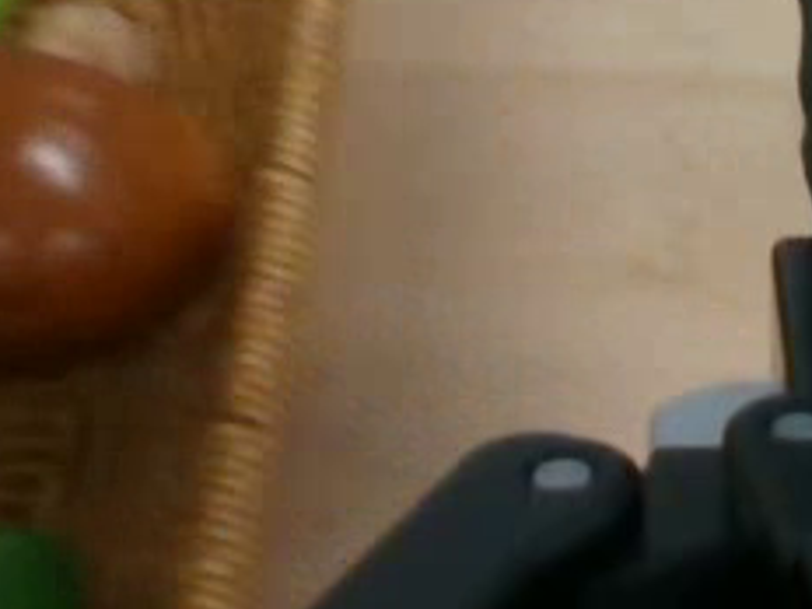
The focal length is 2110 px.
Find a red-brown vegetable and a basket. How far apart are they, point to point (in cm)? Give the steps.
Red-brown vegetable: pixel (19, 204), depth ≈ 37.4 cm
Basket: pixel (134, 456), depth ≈ 41.2 cm
Offset across the image ≈ 5.2 cm
Depth offset = 41.2 - 37.4 = 3.8 cm
Distance = √(offset across the image² + depth offset²) = √(5.2² + 3.8²) = 6.4 cm
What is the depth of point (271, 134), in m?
0.380
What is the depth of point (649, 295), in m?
0.436
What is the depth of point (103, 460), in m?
0.415
